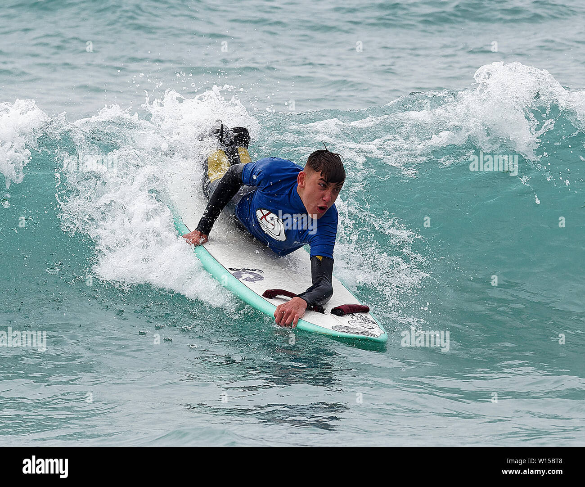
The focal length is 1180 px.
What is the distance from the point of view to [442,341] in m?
9.18

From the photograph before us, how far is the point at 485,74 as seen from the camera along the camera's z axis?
669 inches

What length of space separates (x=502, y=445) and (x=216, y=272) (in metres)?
5.41

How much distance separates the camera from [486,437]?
5.73 metres

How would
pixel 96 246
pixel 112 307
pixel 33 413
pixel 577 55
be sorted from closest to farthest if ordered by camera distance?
pixel 33 413, pixel 112 307, pixel 96 246, pixel 577 55

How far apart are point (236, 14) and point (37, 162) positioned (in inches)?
630

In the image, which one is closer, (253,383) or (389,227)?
(253,383)

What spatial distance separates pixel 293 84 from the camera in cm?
2305

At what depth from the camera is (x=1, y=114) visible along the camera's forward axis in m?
15.4

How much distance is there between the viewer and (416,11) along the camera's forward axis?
30969 millimetres

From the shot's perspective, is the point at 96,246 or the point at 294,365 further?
the point at 96,246

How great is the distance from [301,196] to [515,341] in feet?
6.83

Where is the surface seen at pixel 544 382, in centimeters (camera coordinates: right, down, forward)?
(160, 88, 751)

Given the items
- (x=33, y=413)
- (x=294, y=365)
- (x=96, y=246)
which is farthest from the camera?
(x=96, y=246)

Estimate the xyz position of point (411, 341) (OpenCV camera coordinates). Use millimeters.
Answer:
(920, 760, 9156)

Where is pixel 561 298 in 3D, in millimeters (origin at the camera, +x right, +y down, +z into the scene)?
(2412, 491, 10625)

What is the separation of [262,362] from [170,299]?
2345 mm

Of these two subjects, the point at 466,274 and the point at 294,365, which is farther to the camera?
the point at 466,274

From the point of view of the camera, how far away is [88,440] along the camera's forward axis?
5.61m

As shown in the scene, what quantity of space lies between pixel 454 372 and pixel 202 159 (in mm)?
5962

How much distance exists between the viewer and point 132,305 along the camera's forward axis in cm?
996

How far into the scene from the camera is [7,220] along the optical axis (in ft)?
42.5

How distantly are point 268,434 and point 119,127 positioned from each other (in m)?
12.0
